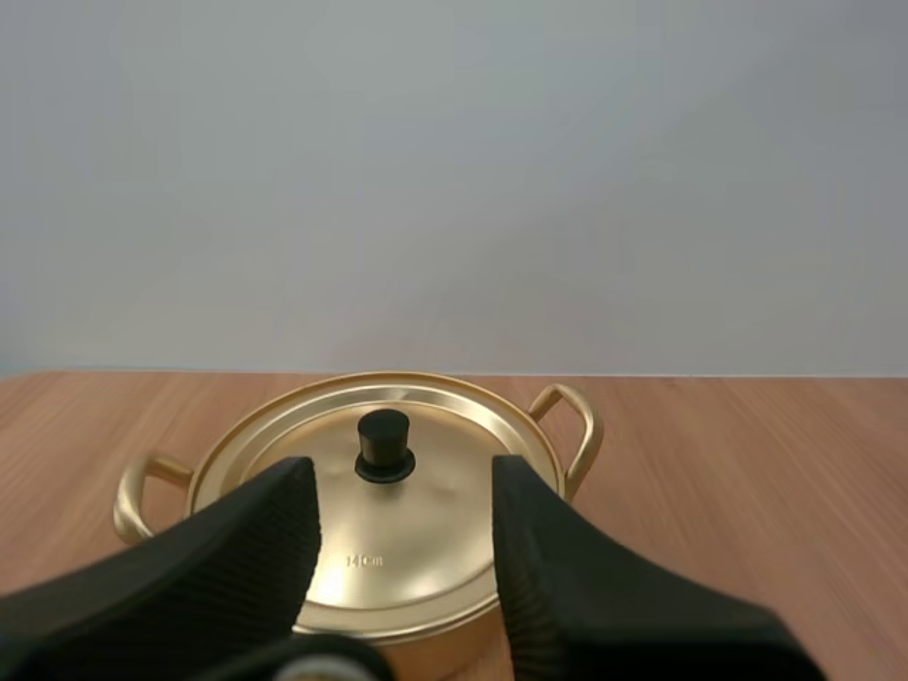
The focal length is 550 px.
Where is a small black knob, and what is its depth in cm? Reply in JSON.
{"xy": [386, 461], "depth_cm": 24.1}
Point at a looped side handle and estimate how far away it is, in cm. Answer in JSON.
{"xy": [556, 390], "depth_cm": 28.4}
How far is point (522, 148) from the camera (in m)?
0.377
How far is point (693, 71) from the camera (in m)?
0.356
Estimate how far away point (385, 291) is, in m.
0.428
